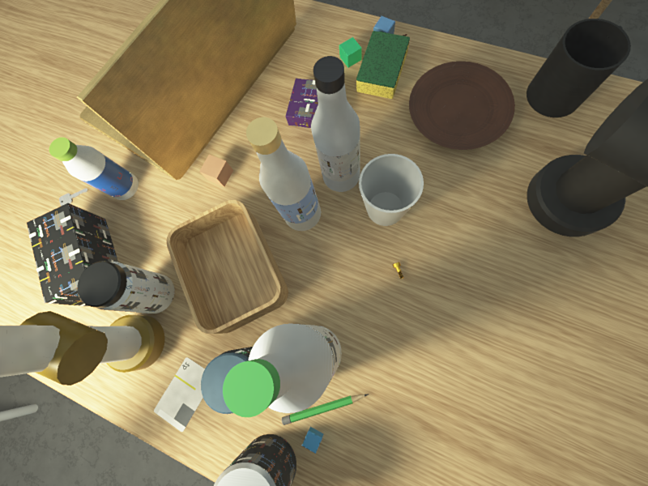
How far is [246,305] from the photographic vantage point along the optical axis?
0.507 m

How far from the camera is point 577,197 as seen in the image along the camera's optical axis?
0.436 m

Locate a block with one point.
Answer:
(216, 170)

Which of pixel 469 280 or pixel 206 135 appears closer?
pixel 469 280

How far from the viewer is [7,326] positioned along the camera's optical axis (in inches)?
12.29

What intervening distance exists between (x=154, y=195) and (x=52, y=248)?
0.530 feet

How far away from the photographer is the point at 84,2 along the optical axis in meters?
0.702

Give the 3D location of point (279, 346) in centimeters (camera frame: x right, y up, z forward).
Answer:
(-3.5, -8.2, 26.9)

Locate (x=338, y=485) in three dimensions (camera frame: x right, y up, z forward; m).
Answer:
(0.018, -0.316, 0.440)

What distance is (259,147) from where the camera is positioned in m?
0.316

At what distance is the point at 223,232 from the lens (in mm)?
540

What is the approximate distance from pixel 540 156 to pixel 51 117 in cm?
86.2

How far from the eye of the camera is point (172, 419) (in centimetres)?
48.1

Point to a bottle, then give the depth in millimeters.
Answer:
(283, 176), 370 millimeters

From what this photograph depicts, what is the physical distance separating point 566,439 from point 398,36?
63.5cm

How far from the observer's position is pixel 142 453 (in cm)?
108.2

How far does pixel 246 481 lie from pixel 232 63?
558 mm

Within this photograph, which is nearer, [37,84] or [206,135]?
[206,135]

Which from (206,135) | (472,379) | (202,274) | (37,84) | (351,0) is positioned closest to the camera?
(472,379)

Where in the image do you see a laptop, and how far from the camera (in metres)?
(184,75), 0.452 metres
